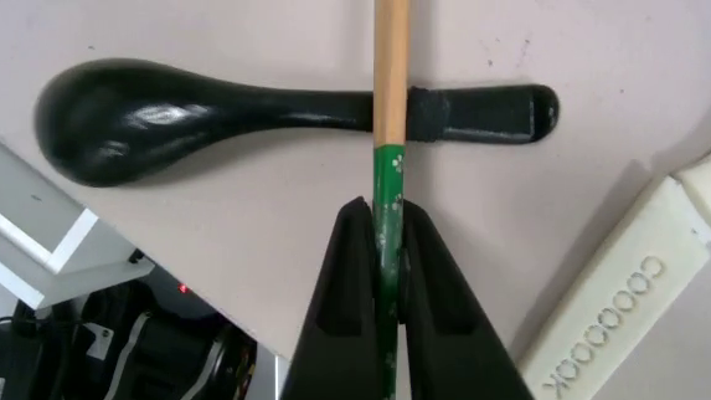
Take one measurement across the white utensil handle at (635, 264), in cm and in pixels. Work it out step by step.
Actual size ≈ 3.0 cm
Edges: (605, 240), (677, 297)
Apparent size = √((677 − 605)² + (297 − 240)²) = 92 px
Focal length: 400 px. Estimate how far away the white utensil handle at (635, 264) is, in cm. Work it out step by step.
Depth = focal length × actual size ÷ apparent size = 400 × 3.0 ÷ 92 = 13.0 cm
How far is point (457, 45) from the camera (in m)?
0.140
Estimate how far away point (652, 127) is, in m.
0.141
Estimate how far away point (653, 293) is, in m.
0.134
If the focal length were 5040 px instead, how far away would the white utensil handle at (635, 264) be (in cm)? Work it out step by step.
Depth = focal length × actual size ÷ apparent size = 5040 × 3.0 ÷ 92 = 164.3 cm
